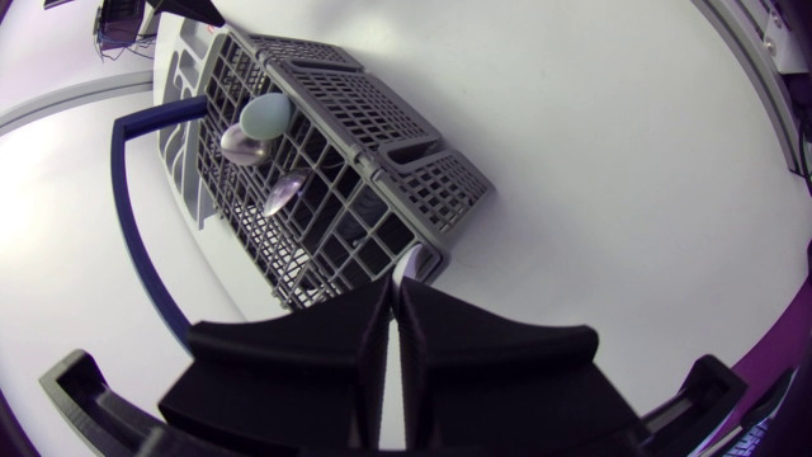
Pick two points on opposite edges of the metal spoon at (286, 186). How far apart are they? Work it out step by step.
Physical size ≈ 3.1 cm
Edges: (262, 211), (305, 168)
Size in pixels = √((305 − 262)² + (211 − 168)²) = 61 px
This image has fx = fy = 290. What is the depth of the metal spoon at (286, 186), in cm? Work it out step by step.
Depth = focal length × physical size / size in pixels = 290 × 3.1 / 61 = 14.7 cm
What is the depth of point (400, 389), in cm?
36.5
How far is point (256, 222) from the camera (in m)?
0.196
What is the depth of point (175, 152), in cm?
49.7
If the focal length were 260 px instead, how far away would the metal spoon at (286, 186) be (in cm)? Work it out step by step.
Depth = focal length × physical size / size in pixels = 260 × 3.1 / 61 = 13.2 cm
